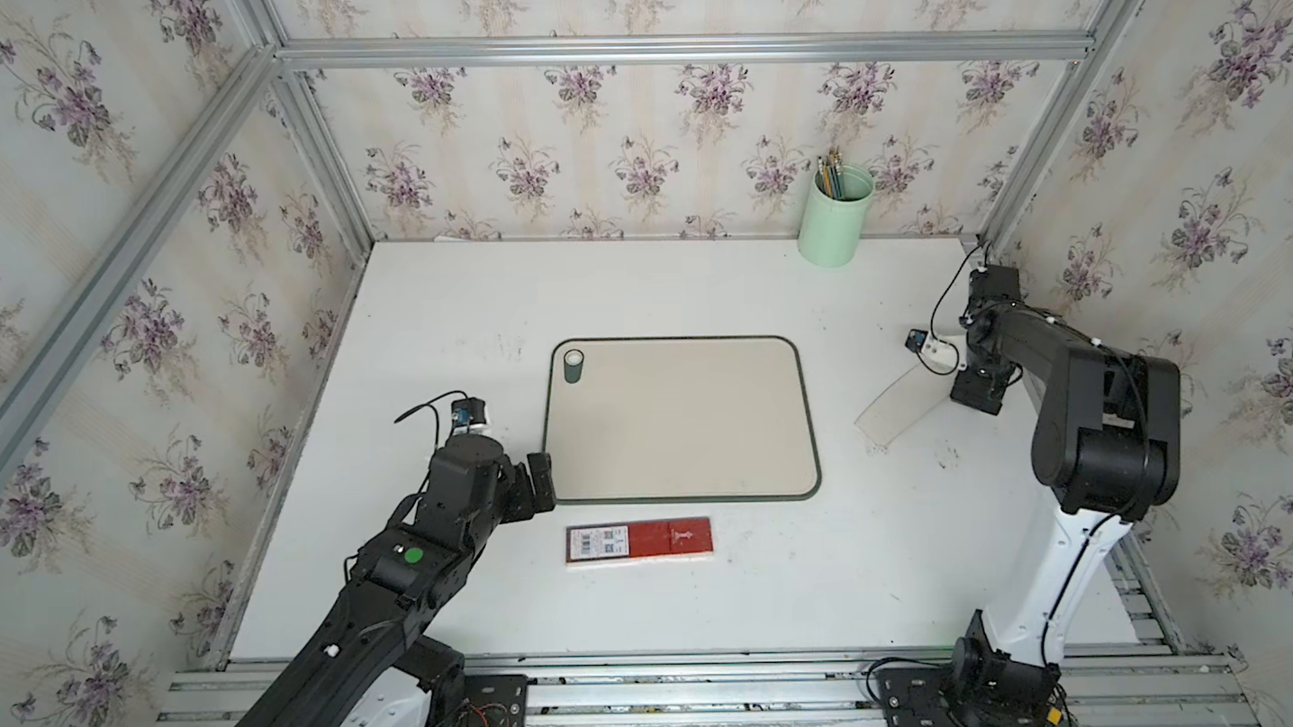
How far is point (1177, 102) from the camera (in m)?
0.864
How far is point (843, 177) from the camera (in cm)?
113.0
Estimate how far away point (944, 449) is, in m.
0.963
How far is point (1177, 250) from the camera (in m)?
0.873
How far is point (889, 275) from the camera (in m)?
1.266
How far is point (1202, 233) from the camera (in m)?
0.835
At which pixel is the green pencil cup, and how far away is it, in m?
(830, 232), 1.144 m
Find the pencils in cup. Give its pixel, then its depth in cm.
(828, 177), 111.0 cm
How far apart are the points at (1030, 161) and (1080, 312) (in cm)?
26.9
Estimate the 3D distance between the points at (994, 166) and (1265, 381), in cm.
53.8
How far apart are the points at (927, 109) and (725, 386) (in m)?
0.567
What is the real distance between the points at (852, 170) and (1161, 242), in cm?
45.2
